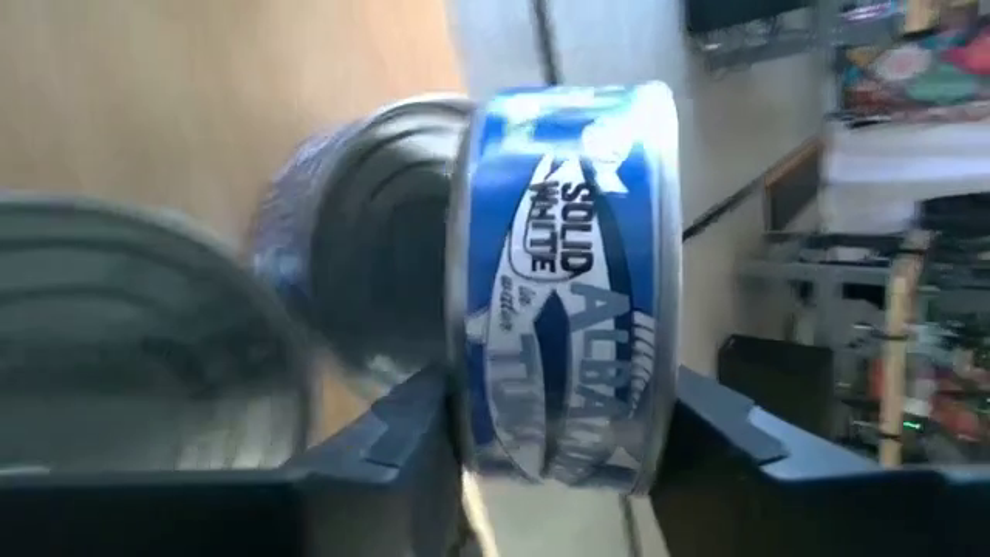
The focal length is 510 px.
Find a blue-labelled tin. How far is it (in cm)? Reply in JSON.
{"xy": [565, 203], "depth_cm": 7.5}
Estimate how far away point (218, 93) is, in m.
0.25
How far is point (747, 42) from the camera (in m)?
2.58
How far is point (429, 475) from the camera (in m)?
0.07
